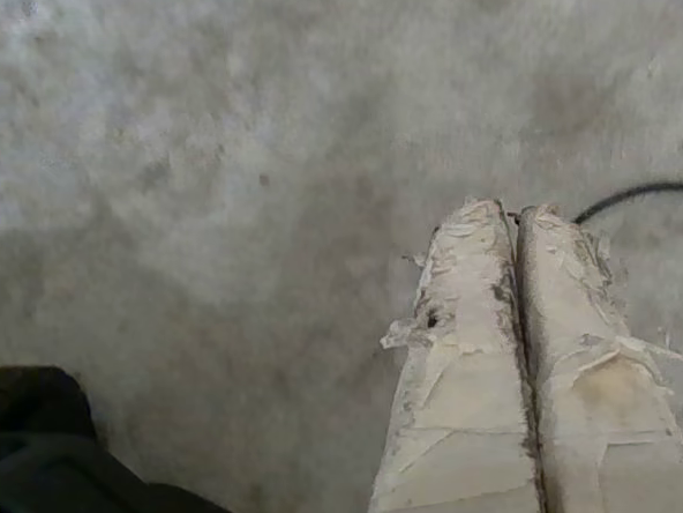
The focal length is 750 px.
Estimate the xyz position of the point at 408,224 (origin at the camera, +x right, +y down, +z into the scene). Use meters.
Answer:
(0.049, -0.023, 0.533)

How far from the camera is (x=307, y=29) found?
1.747 ft

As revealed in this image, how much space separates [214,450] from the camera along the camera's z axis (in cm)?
57.7

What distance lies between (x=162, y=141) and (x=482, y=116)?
0.232 metres

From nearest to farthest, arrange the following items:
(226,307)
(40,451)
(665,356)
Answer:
(40,451) → (665,356) → (226,307)

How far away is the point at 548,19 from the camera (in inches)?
19.70

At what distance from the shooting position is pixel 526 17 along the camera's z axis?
0.503 m

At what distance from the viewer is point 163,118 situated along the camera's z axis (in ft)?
1.833

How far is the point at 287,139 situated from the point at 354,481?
0.258 metres

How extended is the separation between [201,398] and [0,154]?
0.231m

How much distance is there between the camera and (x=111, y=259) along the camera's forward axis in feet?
1.894

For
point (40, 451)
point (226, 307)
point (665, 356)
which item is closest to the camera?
point (40, 451)

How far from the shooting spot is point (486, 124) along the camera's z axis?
51.5cm

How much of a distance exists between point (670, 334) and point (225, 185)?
339mm

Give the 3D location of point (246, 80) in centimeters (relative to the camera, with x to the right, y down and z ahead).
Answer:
(-6.6, -12.5, 54.4)

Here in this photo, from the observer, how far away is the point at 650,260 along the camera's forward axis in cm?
50.3

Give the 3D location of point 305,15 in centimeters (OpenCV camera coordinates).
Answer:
(-2.4, -16.8, 53.2)

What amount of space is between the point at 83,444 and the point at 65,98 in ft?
0.914

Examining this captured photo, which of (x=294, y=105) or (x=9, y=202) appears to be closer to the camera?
(x=294, y=105)

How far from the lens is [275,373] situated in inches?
22.15

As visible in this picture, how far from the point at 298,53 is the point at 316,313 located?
7.31 inches

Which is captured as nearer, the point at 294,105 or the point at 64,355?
the point at 294,105
